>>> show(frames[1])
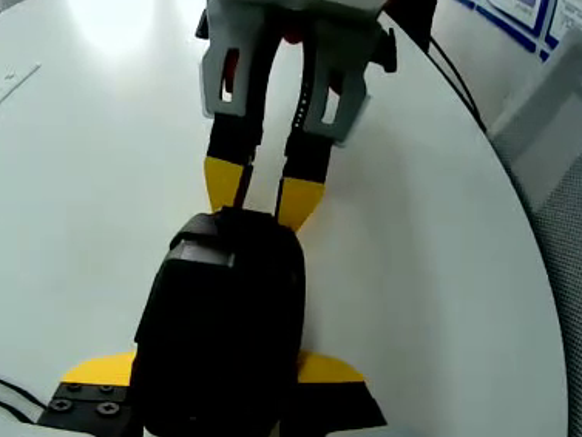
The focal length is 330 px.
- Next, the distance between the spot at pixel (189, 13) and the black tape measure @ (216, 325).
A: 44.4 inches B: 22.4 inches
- B: 22.4 inches
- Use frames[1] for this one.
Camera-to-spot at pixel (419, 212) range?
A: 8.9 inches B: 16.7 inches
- A: 8.9 inches
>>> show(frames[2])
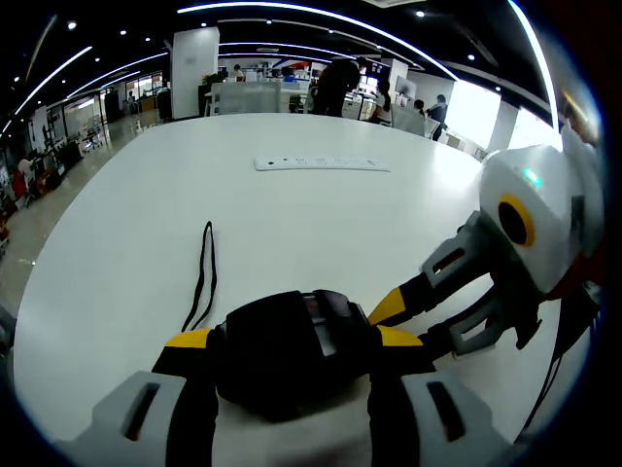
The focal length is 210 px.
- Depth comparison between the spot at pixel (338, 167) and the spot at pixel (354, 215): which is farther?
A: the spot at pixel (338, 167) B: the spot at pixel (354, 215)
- A: the spot at pixel (338, 167)
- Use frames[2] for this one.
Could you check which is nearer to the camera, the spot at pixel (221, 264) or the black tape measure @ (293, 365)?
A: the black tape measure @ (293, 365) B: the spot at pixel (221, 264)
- A: the black tape measure @ (293, 365)
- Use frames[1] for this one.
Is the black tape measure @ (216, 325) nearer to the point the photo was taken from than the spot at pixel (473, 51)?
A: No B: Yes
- B: Yes
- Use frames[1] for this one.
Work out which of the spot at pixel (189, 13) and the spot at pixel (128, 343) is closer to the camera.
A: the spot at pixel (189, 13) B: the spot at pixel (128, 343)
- B: the spot at pixel (128, 343)
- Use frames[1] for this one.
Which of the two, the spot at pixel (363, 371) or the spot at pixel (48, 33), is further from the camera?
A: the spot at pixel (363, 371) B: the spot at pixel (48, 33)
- B: the spot at pixel (48, 33)
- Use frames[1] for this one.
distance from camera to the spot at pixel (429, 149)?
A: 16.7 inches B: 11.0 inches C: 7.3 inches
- B: 11.0 inches
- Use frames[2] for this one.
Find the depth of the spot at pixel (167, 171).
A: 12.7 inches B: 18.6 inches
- A: 12.7 inches
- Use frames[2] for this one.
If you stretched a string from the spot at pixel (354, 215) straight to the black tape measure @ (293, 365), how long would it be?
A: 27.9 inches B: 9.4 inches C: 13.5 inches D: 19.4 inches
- B: 9.4 inches
